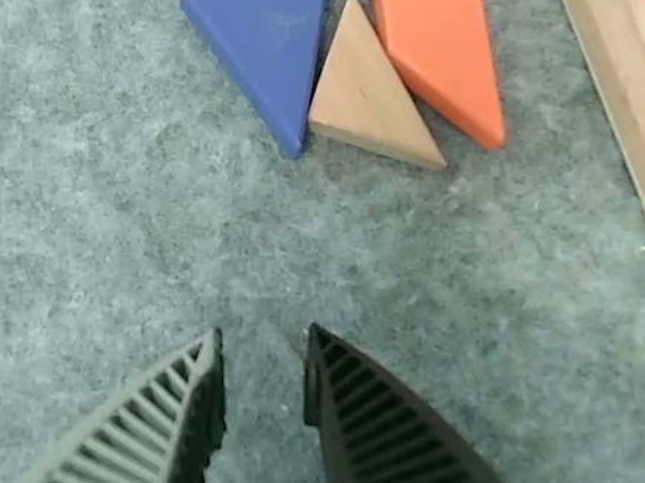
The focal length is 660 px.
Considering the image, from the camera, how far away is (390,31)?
6.16 inches

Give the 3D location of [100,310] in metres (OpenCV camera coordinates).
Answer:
(-0.051, 0.016, 0.149)

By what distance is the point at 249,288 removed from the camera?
5.99 inches

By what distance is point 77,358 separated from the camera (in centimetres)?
14.5

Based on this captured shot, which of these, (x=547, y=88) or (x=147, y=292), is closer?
(x=147, y=292)

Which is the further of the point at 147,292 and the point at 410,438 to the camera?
the point at 147,292

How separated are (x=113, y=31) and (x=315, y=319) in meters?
0.088

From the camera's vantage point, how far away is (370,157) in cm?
16.2

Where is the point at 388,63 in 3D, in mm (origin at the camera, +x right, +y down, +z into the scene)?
(15, -42, 159)

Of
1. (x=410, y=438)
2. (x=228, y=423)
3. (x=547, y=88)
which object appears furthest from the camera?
(x=547, y=88)

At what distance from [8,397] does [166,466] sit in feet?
0.229

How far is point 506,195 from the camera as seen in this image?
0.534 feet

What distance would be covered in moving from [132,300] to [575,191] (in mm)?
109

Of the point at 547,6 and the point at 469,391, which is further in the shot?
the point at 547,6

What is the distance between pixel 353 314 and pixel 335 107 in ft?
0.158

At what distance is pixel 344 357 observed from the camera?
4.89 inches

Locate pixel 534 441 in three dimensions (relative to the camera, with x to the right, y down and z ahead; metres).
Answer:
(0.047, 0.044, 0.148)

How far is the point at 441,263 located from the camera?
157 mm

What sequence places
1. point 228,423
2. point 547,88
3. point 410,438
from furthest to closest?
point 547,88
point 228,423
point 410,438

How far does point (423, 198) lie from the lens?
0.161 metres

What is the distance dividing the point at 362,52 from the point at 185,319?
0.075 meters

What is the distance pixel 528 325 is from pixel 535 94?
0.058m

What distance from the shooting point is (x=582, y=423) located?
0.150 meters
